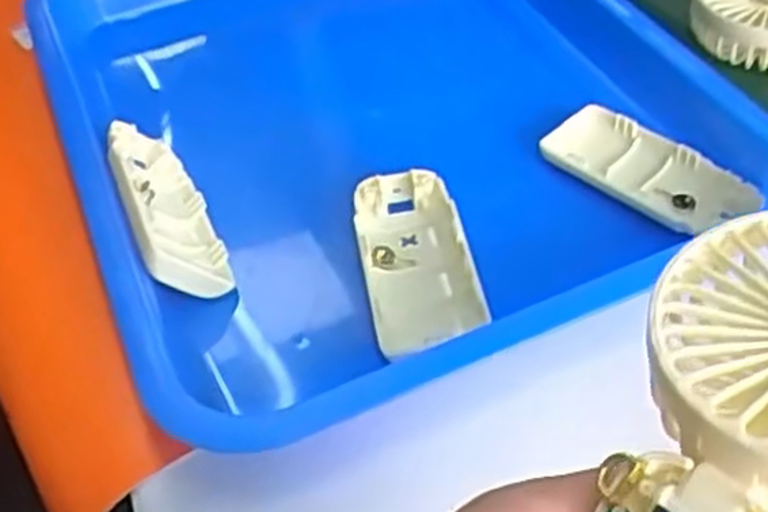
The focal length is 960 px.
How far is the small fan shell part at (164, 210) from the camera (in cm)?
43.8
